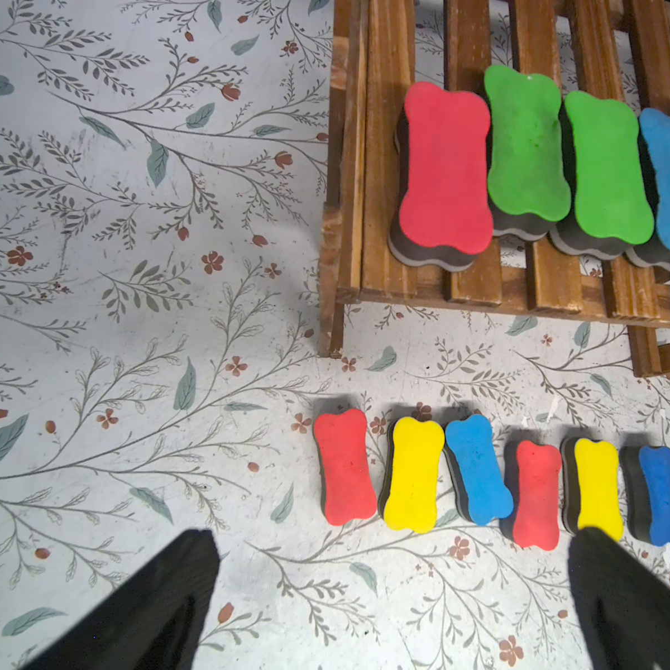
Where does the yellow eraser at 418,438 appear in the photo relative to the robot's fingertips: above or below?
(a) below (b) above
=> b
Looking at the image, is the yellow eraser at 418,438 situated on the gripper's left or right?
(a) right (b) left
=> a
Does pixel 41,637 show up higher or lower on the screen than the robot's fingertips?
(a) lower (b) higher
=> a
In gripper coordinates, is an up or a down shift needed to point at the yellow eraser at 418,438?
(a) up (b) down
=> b
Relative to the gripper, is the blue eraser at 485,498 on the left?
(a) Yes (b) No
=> b
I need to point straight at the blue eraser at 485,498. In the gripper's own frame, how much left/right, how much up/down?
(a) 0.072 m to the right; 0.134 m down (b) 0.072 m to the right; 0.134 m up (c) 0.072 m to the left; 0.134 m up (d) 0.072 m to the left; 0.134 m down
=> a
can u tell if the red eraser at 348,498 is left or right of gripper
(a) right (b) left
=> b
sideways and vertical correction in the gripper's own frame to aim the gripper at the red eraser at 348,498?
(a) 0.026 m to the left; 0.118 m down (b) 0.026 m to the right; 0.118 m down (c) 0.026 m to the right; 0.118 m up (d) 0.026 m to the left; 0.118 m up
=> a
